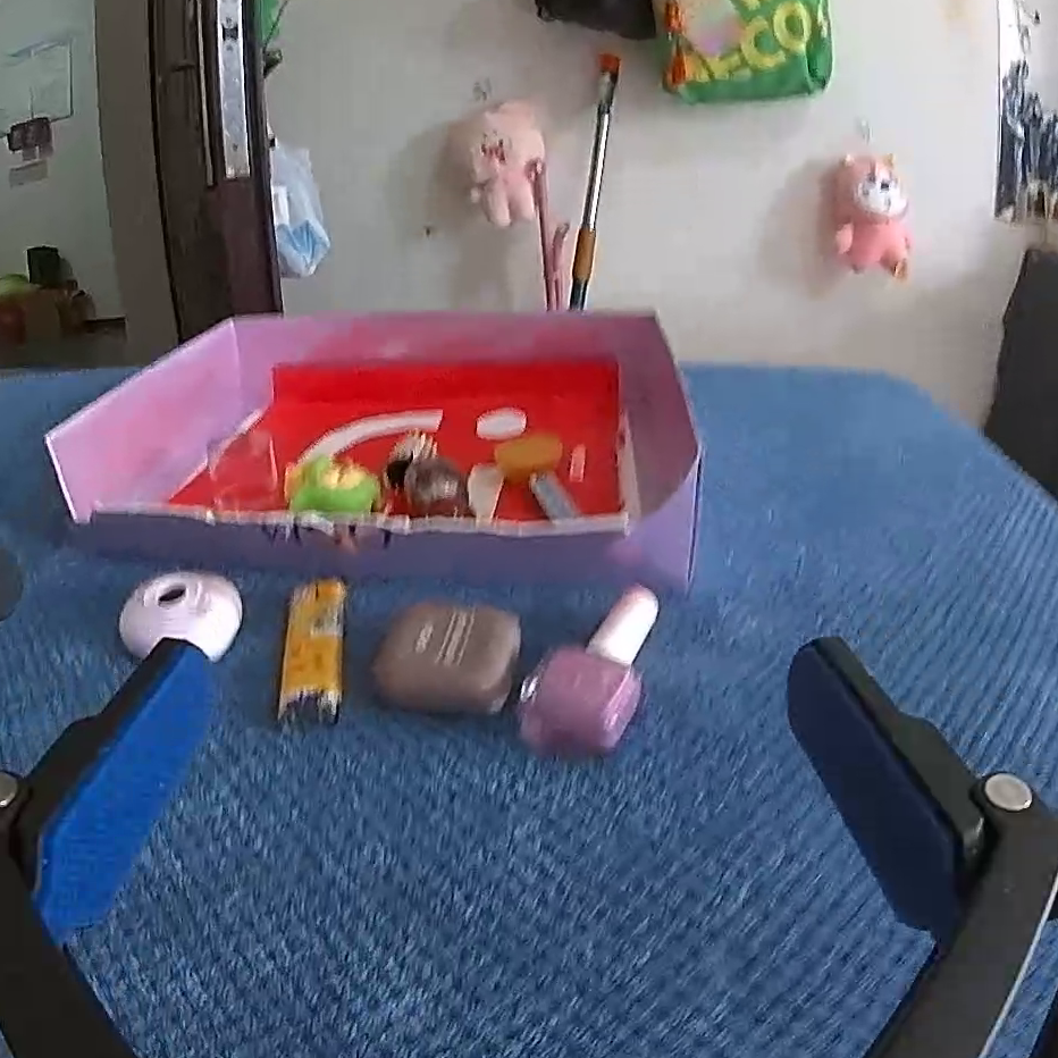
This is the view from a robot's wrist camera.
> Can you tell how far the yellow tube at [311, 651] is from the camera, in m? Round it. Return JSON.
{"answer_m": 0.25}
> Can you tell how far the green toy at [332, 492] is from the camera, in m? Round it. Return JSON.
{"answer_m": 0.32}
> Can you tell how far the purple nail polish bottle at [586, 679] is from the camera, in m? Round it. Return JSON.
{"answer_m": 0.22}
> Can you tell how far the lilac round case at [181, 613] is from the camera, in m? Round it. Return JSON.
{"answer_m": 0.25}
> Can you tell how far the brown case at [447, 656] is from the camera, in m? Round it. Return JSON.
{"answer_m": 0.23}
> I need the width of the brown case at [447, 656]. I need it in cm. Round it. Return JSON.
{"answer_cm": 5}
